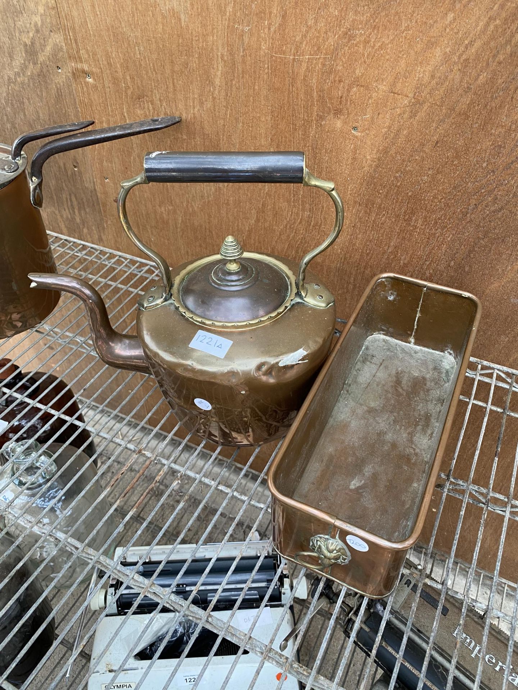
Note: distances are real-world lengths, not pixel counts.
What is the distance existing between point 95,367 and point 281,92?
869mm

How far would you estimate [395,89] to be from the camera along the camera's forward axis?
575 mm

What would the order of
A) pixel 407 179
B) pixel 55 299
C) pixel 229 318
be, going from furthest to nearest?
pixel 55 299 > pixel 407 179 > pixel 229 318

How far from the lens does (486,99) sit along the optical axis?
0.54 metres

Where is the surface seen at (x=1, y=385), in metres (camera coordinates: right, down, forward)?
(-0.38, 0.06, 0.73)

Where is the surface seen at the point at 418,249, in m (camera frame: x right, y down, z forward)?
(0.22, -0.13, 0.68)

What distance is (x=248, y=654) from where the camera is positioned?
0.73 m

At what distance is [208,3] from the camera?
2.00ft

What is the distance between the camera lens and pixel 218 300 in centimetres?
53

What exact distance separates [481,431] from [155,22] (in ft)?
2.29

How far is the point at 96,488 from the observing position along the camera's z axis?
1.00 meters

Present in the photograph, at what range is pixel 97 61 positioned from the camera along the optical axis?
724mm

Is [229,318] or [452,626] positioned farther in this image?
[452,626]

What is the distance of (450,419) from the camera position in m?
0.52

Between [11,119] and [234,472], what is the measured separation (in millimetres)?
876

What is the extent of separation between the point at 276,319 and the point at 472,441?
0.48m

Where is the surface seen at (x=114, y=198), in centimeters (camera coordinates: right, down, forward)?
(-26, -26, 88)

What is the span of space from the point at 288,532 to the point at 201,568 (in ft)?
1.26

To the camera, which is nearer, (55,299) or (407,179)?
(407,179)

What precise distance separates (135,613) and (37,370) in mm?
423

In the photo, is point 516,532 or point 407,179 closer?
point 407,179

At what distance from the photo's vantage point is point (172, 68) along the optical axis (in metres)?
0.68

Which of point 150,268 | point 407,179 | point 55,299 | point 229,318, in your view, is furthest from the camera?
point 150,268
